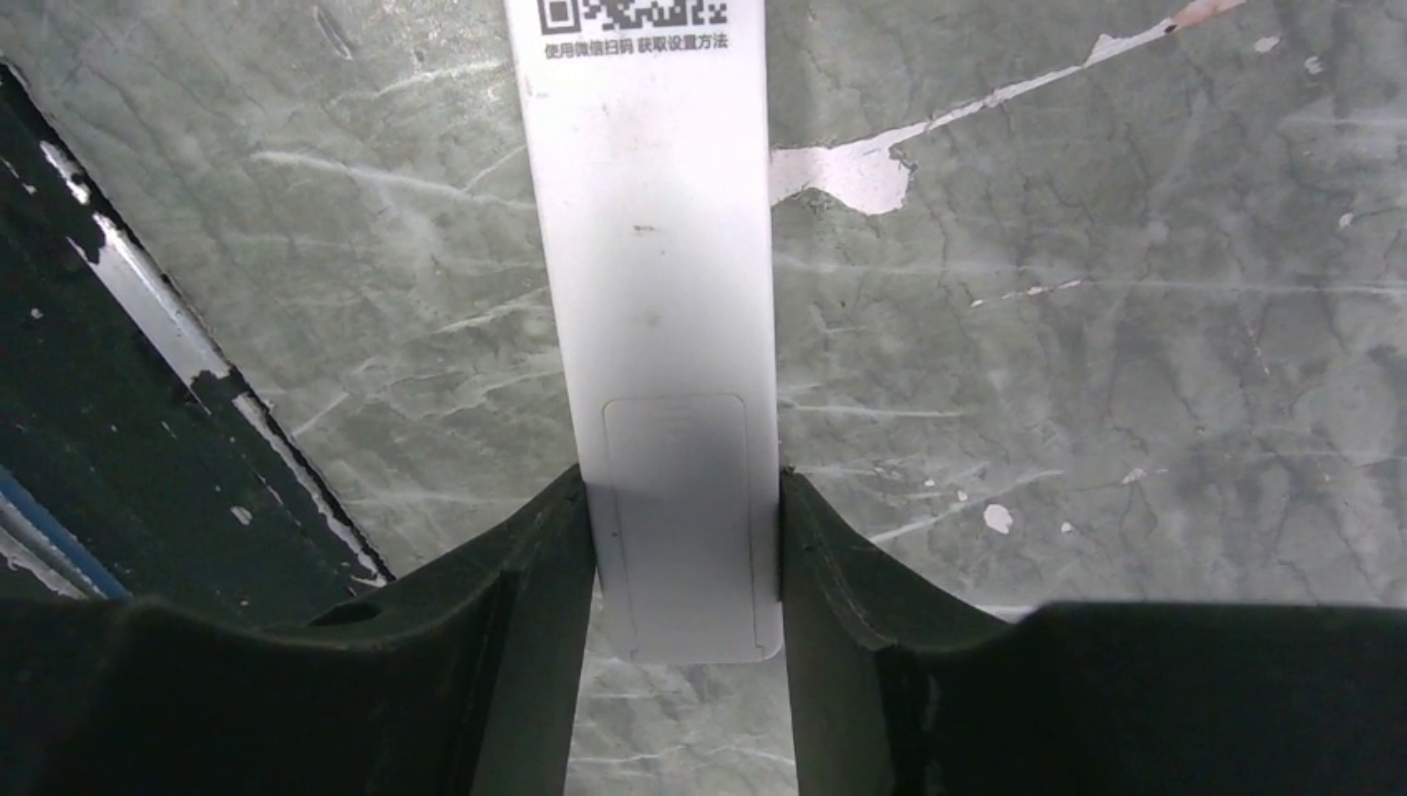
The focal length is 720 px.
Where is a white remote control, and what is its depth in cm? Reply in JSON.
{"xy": [642, 73], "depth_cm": 9.9}
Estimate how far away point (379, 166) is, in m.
0.126
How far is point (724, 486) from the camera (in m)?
0.127
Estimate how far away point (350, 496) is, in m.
0.158
